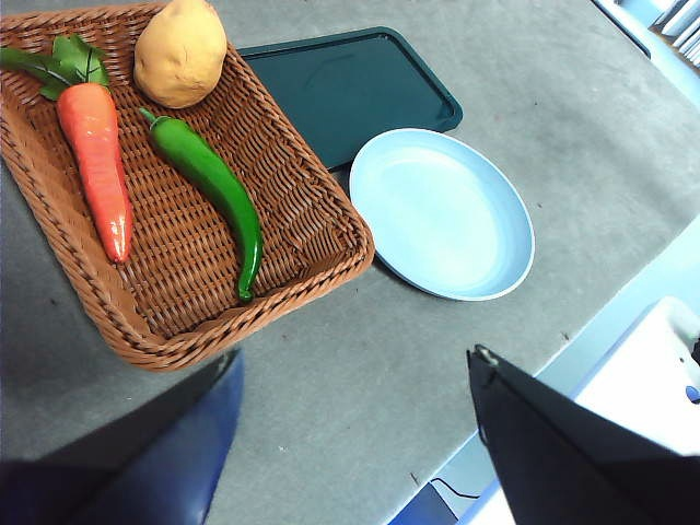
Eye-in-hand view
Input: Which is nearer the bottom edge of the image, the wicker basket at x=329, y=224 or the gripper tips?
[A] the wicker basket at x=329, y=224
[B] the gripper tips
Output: [B]
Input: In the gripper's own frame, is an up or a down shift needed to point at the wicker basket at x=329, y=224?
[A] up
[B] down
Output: [B]
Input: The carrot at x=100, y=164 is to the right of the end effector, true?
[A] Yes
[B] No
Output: [B]
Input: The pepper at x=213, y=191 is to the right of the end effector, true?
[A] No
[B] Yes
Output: [A]
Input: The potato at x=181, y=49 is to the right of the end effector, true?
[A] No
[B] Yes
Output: [A]
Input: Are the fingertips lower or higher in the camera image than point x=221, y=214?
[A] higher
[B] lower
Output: [B]
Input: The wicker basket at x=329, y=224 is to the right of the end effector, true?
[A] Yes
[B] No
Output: [B]
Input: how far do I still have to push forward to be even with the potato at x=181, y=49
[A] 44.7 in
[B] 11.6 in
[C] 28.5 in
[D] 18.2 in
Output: [B]
